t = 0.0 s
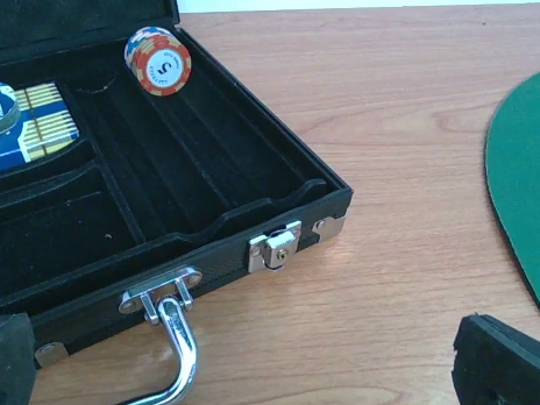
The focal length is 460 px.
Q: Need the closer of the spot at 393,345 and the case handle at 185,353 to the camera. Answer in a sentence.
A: I'd say the case handle at 185,353.
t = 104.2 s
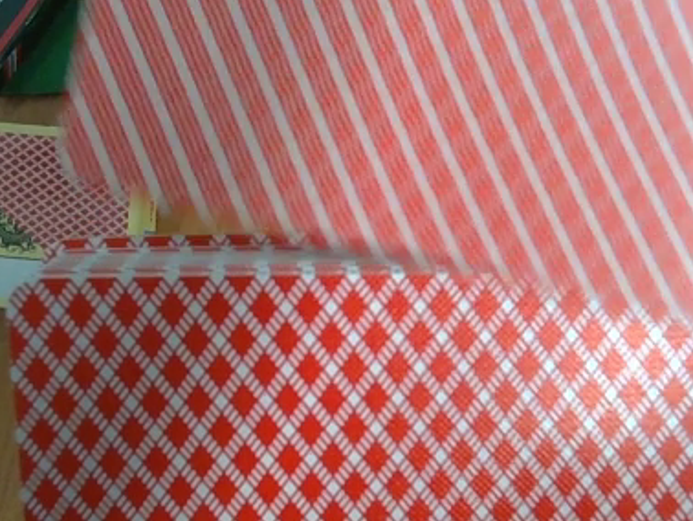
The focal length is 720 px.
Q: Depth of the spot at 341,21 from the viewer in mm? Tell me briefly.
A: Approximately 69 mm.
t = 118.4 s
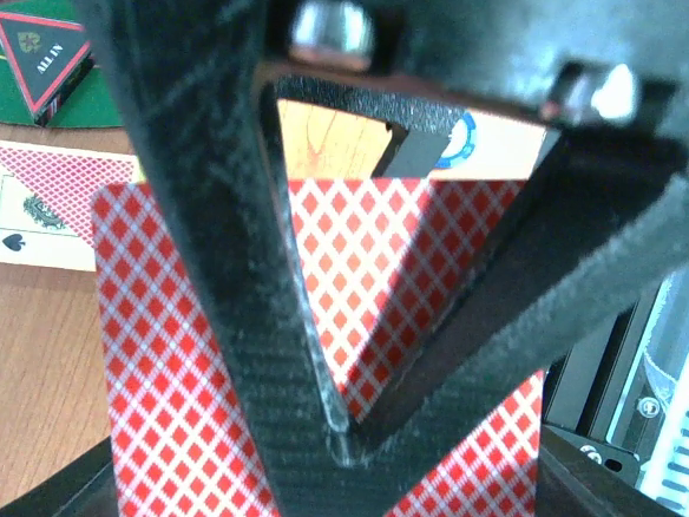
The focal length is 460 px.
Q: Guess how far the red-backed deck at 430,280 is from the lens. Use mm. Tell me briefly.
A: Maybe 63 mm.
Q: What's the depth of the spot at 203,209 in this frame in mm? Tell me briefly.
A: Somewhere near 39 mm.
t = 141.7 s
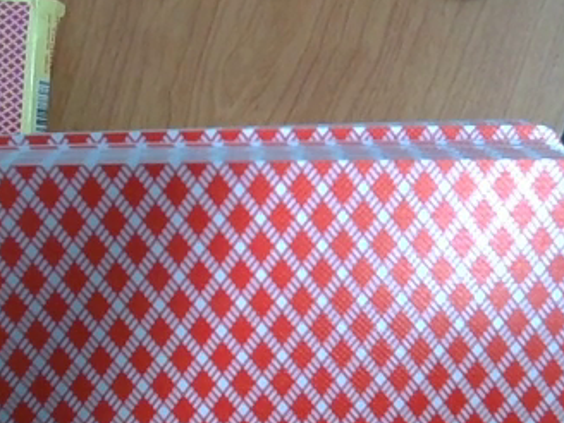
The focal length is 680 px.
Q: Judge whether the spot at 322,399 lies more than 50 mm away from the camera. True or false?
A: True.
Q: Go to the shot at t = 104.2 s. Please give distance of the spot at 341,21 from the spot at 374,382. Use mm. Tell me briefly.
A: Around 33 mm.
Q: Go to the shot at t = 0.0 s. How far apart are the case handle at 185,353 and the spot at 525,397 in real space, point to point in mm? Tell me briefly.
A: Somewhere around 125 mm.
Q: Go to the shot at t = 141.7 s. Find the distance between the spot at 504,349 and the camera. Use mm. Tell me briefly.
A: About 68 mm from the camera.
